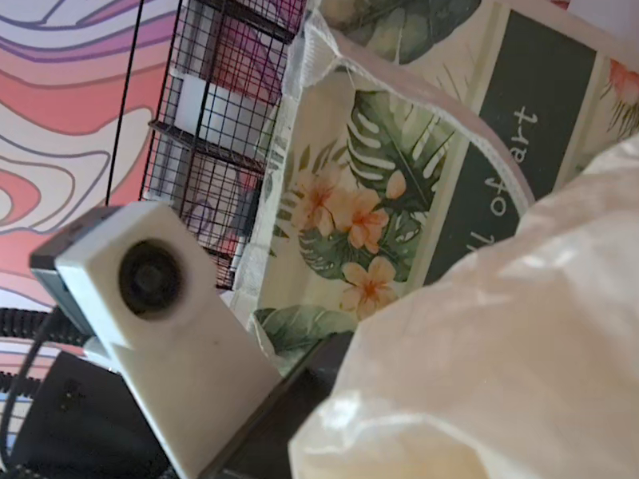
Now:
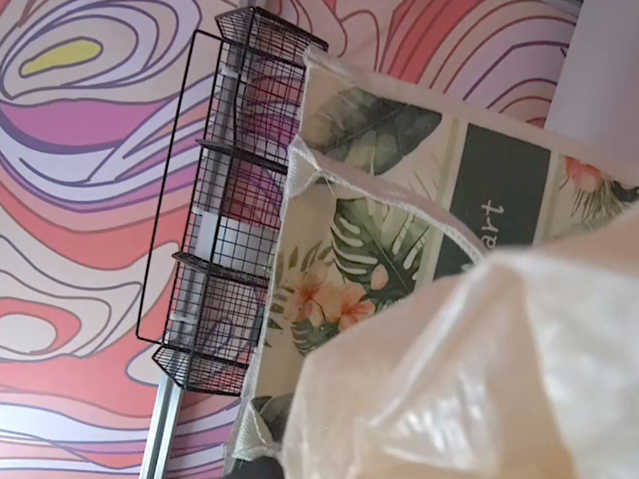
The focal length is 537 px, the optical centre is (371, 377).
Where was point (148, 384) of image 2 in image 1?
hidden
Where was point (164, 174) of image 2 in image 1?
[136, 23]
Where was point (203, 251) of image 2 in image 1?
[185, 123]
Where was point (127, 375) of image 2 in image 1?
hidden
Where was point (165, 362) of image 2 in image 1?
hidden
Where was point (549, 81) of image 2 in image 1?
out of view
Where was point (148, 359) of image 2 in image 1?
hidden
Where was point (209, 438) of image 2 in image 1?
hidden
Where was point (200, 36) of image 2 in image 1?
out of view
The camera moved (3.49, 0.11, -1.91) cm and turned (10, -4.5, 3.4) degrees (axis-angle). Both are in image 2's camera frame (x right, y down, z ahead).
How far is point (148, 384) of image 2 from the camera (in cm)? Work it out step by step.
Match in image 1: hidden, so can't triangulate
Estimated depth ≈ 73.6 cm
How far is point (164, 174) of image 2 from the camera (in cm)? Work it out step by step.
Match in image 1: (136, 23)
Lens distortion: small, but non-square pixels can throw off triangulation
Estimated depth ≈ 65.6 cm
